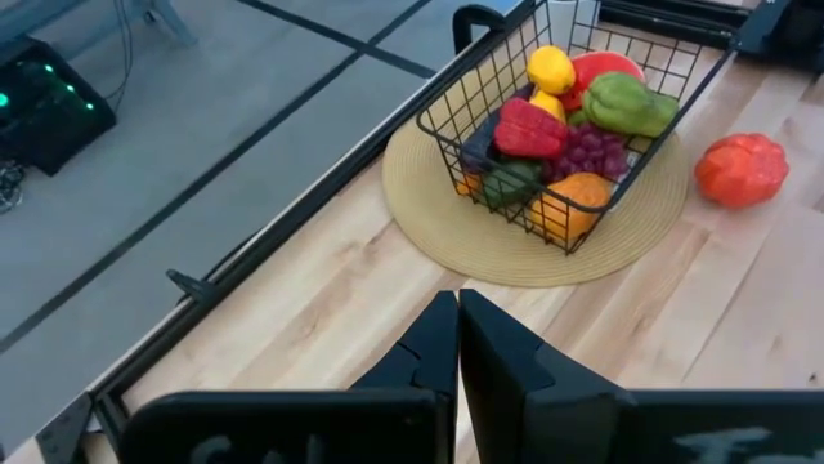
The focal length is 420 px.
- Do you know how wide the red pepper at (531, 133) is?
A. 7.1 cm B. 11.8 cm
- A
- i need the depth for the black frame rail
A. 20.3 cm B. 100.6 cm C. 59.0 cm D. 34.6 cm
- C
